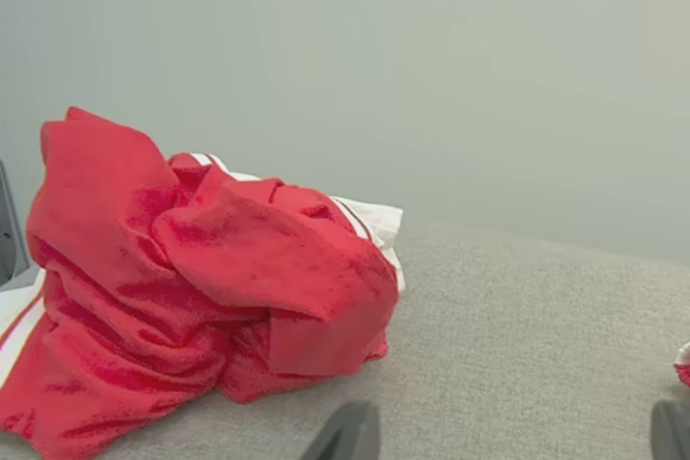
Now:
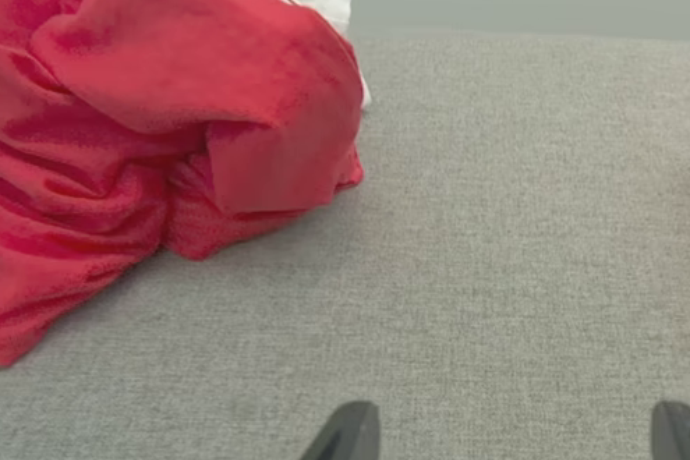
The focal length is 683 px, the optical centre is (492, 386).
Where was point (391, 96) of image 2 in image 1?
[421, 285]
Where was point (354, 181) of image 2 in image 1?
[379, 355]
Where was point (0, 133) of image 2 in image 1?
[114, 290]
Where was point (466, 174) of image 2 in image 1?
[471, 361]
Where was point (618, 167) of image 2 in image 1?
[597, 372]
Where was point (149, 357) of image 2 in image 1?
out of view
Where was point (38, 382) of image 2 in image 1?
out of view
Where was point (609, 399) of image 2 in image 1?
out of view
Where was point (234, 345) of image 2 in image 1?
out of view
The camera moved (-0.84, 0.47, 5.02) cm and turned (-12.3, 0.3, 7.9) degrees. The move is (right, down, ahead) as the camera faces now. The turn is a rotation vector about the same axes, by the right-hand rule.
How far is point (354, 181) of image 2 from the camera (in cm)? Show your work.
Same point in image 1: (379, 355)
Lens distortion: small
Corrected for the turn = (379, 355) rotated by (12.3, -0.3, -7.9) degrees = (358, 222)
Shift in y = 222 − 181 = 41 px
Pixels from centre = 222 − 386 = -164 px
Depth = (focal length × move down − pixels from centre × move ahead) ÷ shift = (683 × 0.47 − (-164) × 5.02) ÷ 41 = (321.01 − (-823.28)) ÷ 41 = 1144.29 ÷ 41 = 27.9 cm
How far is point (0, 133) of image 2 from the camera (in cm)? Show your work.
Same point in image 1: (114, 290)
Lens distortion: too large to triangulate
Estimated depth ≈ 20.3 cm
